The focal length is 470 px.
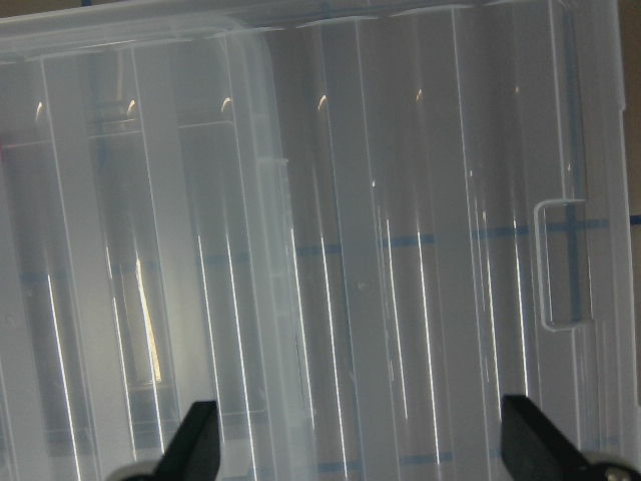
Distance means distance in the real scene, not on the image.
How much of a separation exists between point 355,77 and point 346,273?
0.424ft

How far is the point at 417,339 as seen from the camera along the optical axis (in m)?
0.320

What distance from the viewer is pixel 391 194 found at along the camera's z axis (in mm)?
310

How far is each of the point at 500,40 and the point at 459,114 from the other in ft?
0.172

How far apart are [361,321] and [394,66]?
17.0 cm

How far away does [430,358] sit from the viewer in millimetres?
321

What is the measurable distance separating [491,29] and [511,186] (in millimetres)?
101

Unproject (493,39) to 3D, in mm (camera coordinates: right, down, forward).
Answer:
(109, -129, 298)

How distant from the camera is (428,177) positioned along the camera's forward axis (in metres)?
0.309

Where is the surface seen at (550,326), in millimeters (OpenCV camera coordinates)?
(153, 58, 314)

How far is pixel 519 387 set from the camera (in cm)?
32.0

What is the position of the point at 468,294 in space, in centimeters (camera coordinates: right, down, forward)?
(9.8, 3.6, 31.5)

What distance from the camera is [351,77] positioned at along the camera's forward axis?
0.305 meters

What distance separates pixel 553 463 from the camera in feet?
0.364

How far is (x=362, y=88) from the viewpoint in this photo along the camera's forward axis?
1.000 ft

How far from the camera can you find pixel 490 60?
0.982 ft
